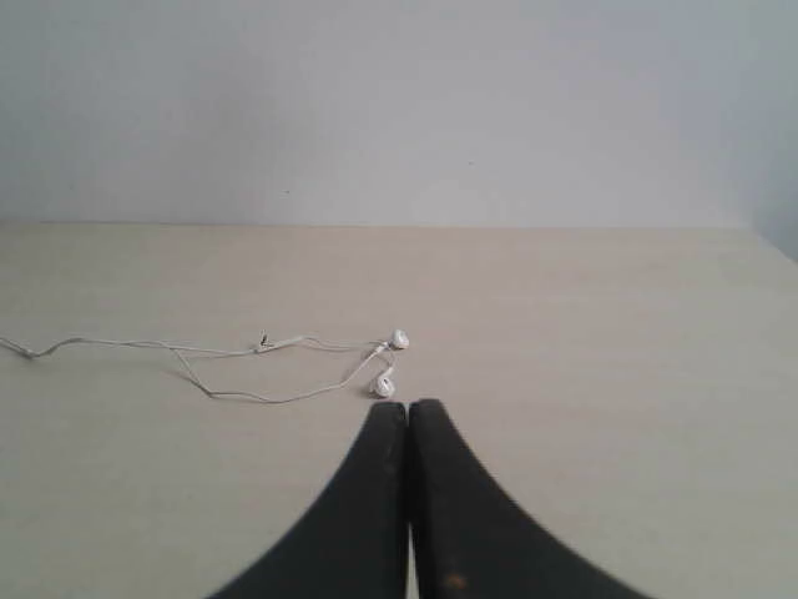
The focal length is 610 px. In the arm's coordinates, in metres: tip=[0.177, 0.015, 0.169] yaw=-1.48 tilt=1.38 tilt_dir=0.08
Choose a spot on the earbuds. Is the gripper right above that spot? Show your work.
Earbuds: pixel (385, 386)
Where the gripper would land: below the picture
Gap right in the picture: about 0.001 m
Gap up in the picture: about 0.260 m
Picture right, in the arm's axes = (cos(yaw), sin(yaw)) = (cos(-1.48), sin(-1.48)) = (0.091, -0.996)
Picture up, in the arm's axes = (-sin(yaw), cos(yaw)) = (0.996, 0.091)
Move = gap right * picture right + gap up * picture up = 0.001 * (0.091, -0.996) + 0.260 * (0.996, 0.091) = (0.259, 0.023) m
New position = tip + move = (0.177, 0.015) + (0.259, 0.023) = (0.436, 0.038) m
Distance to move = sqrt(0.259^2 + 0.023^2) = 0.260 m
Lined up (within 0.02 m)? 0.260 >= 0.02, so no
